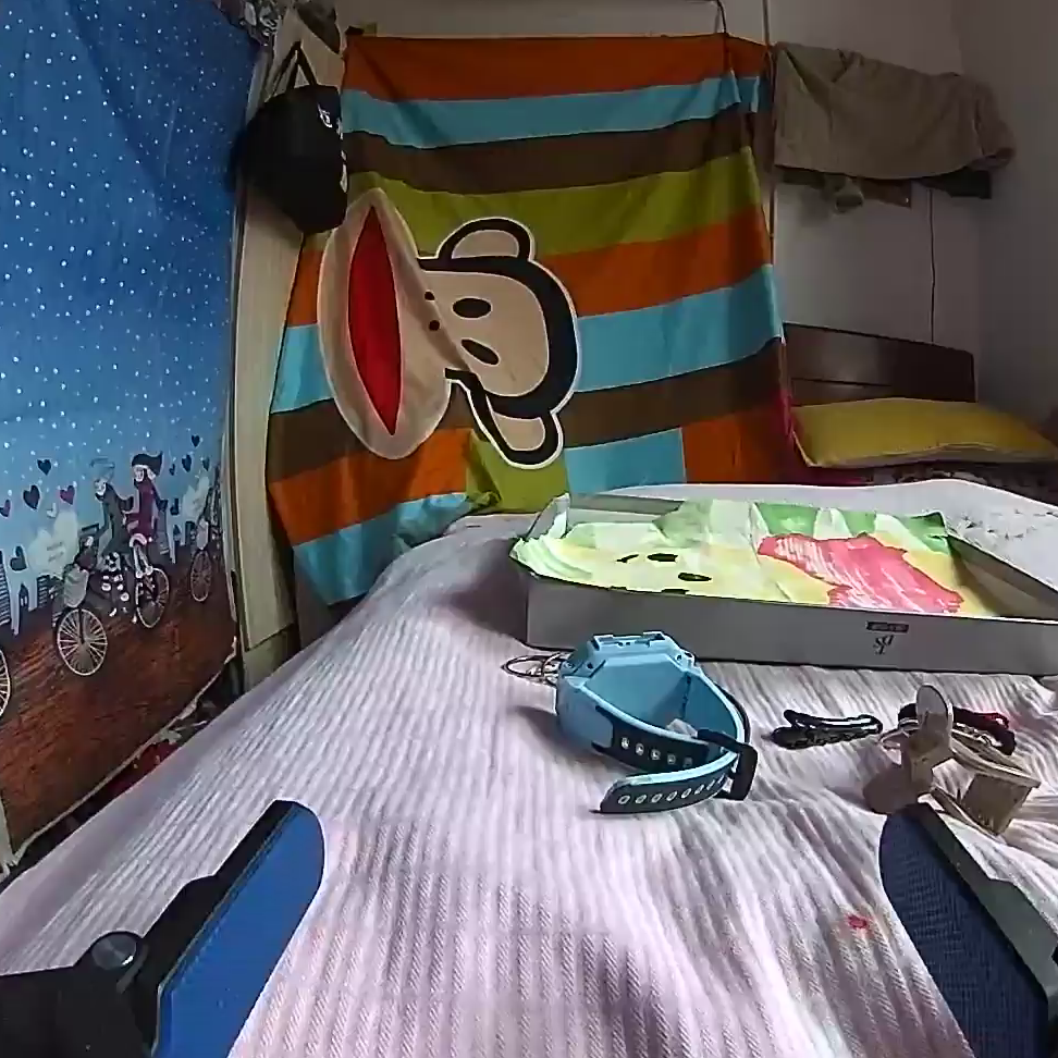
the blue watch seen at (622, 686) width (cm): 6.4
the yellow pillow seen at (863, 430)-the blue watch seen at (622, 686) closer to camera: blue watch
